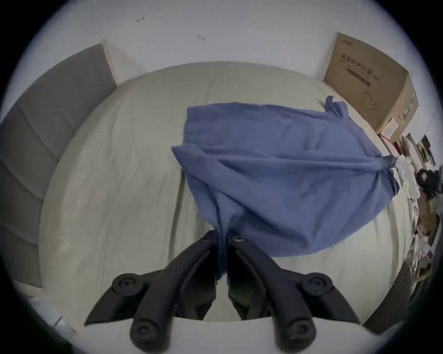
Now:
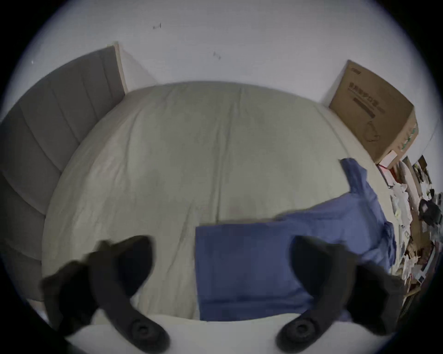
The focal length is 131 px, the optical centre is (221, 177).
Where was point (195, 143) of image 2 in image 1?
[172, 107]
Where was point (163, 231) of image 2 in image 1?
[131, 180]
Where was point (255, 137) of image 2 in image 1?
[233, 97]
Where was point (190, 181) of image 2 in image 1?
[162, 135]
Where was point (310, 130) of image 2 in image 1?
[297, 93]
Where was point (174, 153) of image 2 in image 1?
[153, 117]
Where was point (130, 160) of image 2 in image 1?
[115, 130]
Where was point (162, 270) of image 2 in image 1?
[125, 220]
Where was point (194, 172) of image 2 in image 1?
[167, 128]
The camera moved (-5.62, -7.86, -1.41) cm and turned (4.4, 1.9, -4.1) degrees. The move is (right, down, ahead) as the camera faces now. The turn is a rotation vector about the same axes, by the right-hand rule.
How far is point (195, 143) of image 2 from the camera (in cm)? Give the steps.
In image 1: (172, 107)
Lens distortion: too large to triangulate
Estimated depth ≈ 30.7 cm
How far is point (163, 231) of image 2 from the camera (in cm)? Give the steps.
In image 1: (131, 180)
Lens distortion: too large to triangulate
Estimated depth ≈ 18.7 cm
